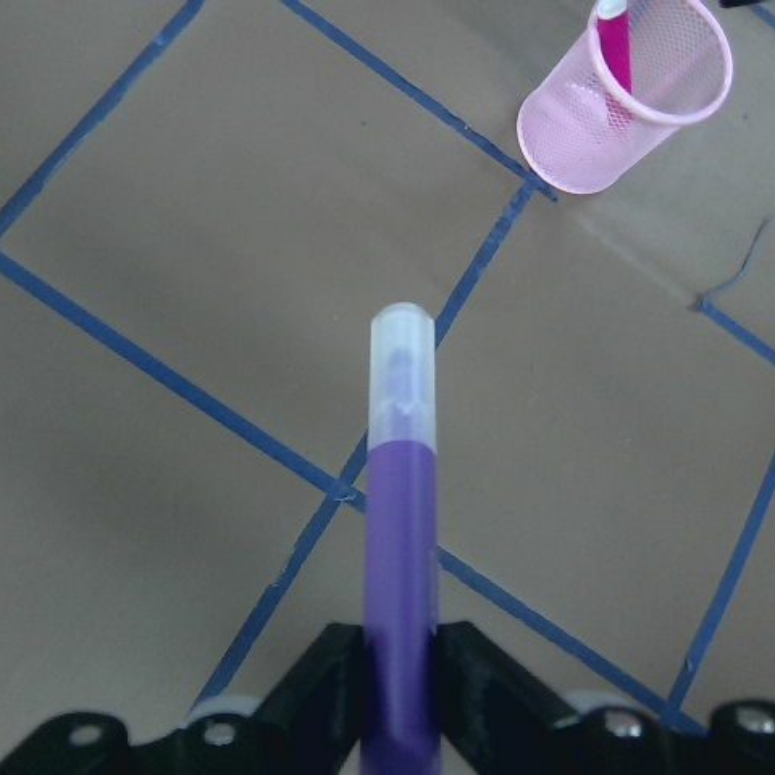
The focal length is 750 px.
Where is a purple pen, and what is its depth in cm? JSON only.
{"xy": [399, 533], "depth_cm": 16.5}
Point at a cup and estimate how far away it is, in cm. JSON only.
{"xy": [625, 104], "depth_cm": 40.2}
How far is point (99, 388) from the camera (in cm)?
40.7
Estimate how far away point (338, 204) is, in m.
0.459
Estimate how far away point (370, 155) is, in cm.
47.1
